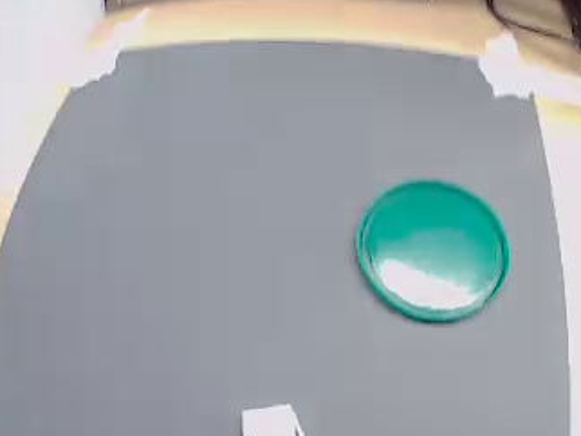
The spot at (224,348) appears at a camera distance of 25.8 cm.
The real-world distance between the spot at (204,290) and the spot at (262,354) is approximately 4.9 cm.
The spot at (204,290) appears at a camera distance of 27.6 cm.
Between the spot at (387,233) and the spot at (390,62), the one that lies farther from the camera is the spot at (390,62).
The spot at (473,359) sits 24.5 cm from the camera.
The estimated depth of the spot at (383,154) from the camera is 31.7 cm.
